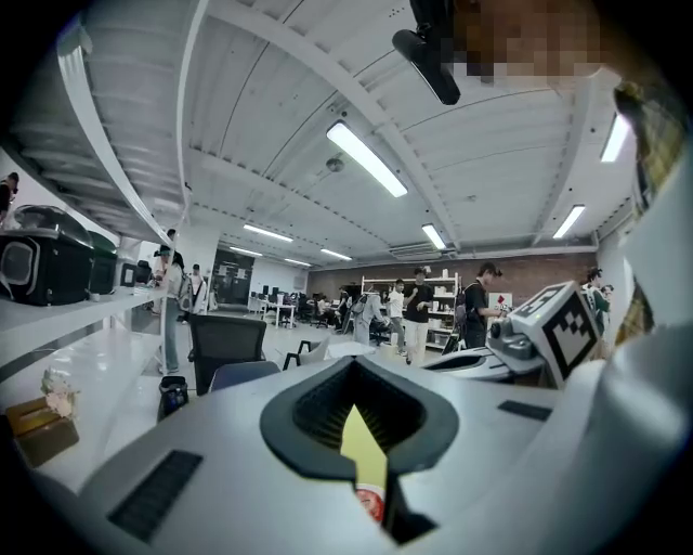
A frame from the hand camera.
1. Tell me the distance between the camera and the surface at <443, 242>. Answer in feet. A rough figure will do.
11 feet
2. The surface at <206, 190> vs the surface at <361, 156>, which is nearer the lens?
the surface at <361, 156>
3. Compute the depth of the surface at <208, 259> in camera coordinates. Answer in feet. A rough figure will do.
14 feet
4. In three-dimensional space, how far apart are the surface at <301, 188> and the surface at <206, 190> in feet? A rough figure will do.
7 feet
